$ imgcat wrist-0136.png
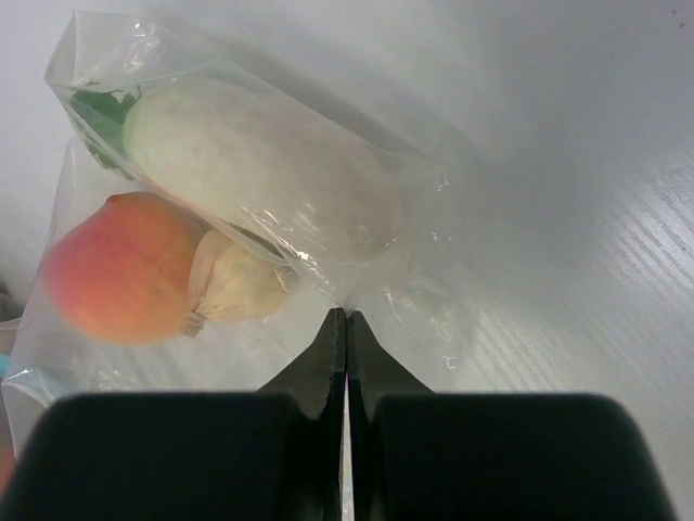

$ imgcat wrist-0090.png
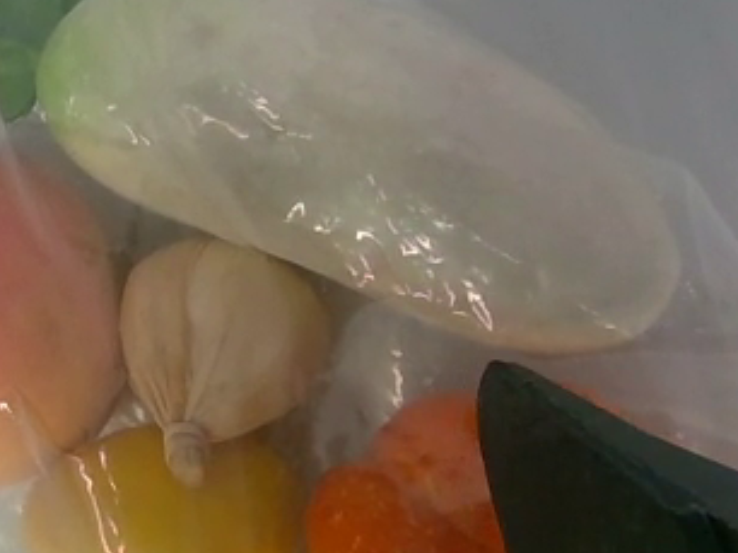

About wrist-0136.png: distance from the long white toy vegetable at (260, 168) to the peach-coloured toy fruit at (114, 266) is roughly 7.7 centimeters
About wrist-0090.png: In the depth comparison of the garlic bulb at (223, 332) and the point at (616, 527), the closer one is the point at (616, 527).
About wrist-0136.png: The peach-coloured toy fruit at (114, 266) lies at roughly 17.6 centimeters from the camera.
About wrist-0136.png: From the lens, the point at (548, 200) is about 15.1 centimeters away.
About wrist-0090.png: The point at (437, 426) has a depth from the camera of 18.0 centimeters.
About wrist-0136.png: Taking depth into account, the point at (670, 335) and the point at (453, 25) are 13.4 centimeters apart.
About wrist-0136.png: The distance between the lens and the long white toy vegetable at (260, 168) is 16.3 centimeters.
